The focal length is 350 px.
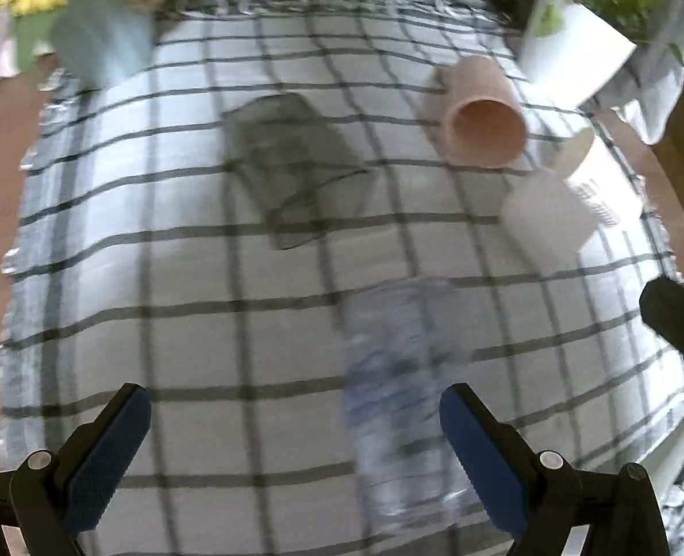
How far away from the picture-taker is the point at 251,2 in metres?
0.328

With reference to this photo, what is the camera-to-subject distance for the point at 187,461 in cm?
17.0

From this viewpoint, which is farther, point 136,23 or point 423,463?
point 136,23

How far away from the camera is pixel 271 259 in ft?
0.737

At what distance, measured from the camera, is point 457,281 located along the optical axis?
0.794 feet

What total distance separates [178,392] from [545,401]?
252 mm

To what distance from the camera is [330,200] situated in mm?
247

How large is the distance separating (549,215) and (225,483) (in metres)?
0.271

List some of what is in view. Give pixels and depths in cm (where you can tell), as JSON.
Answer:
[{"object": "smoky glass", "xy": [296, 172]}, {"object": "pink cup", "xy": [483, 114], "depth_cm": 26.8}, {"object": "checked cloth", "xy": [196, 264], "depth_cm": 21.4}, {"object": "white cup", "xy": [549, 218], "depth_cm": 21.6}]

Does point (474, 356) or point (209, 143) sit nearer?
point (474, 356)

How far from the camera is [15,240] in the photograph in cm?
19.6

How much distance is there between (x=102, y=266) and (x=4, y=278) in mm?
106

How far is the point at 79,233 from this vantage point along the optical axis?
206mm

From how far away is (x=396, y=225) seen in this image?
250 mm

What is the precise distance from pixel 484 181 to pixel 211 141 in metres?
0.230

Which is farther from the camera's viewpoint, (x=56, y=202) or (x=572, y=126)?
(x=572, y=126)

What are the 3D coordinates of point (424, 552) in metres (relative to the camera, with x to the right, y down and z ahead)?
(0.059, 0.172, 0.171)

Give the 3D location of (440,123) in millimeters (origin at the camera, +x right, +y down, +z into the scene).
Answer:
(96, -144, 301)
